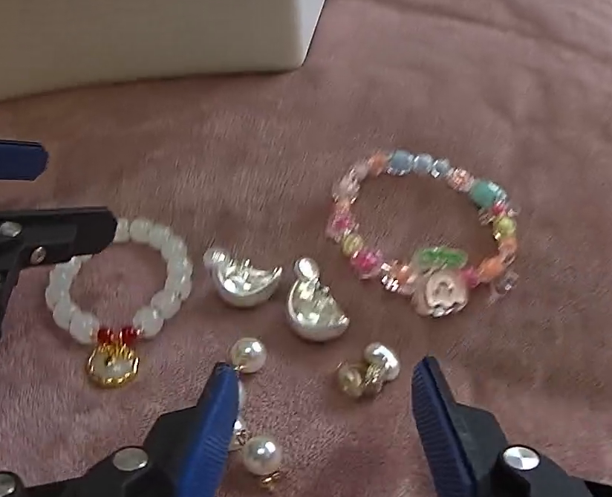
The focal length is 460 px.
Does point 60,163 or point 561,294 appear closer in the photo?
point 561,294

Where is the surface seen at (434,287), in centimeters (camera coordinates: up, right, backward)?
(-1.4, 4.5, -15.5)

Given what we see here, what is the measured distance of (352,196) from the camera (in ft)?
0.61

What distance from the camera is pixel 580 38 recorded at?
0.29m

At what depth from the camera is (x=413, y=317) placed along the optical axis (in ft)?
0.51

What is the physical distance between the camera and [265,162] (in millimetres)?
205

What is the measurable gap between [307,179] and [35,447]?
15.0 cm

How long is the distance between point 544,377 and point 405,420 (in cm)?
5.0

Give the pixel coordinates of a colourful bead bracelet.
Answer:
[423,227]

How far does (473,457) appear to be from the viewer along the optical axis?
76 mm

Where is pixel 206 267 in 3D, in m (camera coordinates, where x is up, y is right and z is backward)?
(-0.007, -0.038, -0.170)

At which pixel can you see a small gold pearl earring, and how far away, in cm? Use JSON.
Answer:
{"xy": [364, 372], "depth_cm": 14.1}

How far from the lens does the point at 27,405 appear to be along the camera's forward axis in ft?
0.41

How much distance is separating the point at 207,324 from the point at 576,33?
35.3 cm

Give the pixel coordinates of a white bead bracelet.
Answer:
(160,264)

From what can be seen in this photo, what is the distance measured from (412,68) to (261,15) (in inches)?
3.71

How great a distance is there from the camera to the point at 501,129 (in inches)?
8.39

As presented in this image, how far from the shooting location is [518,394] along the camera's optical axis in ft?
0.43

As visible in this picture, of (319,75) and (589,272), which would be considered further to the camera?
(319,75)

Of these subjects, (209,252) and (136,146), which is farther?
(136,146)

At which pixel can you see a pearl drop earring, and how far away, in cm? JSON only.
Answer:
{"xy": [255, 447], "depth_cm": 11.8}
